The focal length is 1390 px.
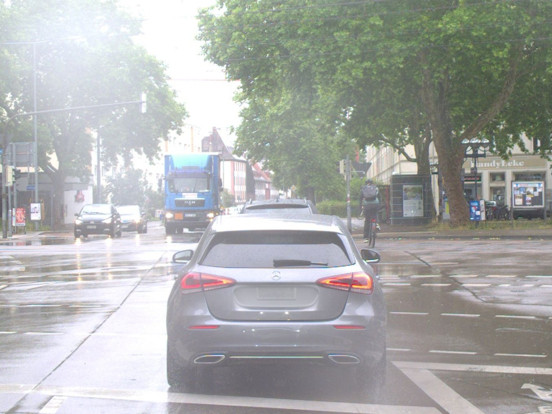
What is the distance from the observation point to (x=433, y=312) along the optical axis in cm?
1047

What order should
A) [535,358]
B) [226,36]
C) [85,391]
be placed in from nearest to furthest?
1. [85,391]
2. [535,358]
3. [226,36]

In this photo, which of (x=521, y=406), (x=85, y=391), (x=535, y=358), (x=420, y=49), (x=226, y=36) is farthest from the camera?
(x=226, y=36)

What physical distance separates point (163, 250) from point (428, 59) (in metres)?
52.8

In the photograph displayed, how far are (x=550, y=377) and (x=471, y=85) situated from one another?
55348mm

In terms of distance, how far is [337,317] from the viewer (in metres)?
10.5

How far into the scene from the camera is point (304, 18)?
5722 centimetres

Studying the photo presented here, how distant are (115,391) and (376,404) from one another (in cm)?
198

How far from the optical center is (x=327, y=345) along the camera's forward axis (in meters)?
10.4

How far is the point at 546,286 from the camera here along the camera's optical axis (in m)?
22.6

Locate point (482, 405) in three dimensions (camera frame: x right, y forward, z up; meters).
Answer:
(1.53, 10.35, -1.46)

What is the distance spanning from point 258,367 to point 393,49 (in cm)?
4524

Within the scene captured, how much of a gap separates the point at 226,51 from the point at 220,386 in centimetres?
5012

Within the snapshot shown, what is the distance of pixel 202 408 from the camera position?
34.1 ft

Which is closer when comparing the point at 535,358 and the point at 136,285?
the point at 136,285

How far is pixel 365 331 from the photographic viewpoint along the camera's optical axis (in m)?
10.5

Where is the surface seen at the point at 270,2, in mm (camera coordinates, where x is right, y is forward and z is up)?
(-263, 60069, 8739)

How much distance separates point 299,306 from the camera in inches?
416

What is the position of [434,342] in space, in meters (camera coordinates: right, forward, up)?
(1.17, 10.37, -1.00)

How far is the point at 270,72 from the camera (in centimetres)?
6343

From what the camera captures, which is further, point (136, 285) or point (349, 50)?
point (349, 50)

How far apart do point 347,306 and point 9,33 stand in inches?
2798

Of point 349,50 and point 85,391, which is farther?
point 349,50
